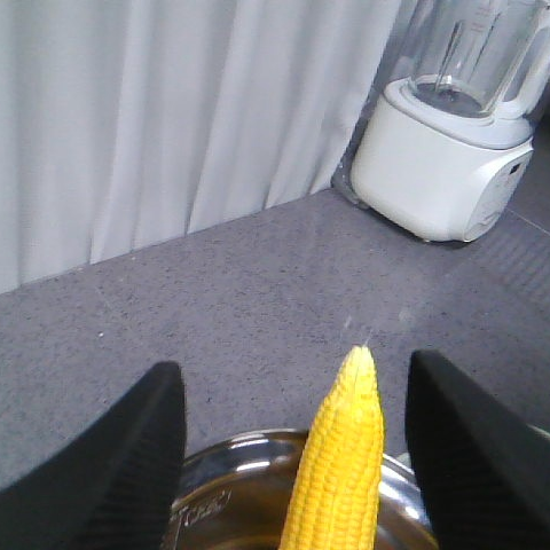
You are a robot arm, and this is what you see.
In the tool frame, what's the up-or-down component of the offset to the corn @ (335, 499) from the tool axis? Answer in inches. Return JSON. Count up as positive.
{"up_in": -5.5}

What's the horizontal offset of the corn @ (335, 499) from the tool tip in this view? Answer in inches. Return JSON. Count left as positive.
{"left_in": -0.8}

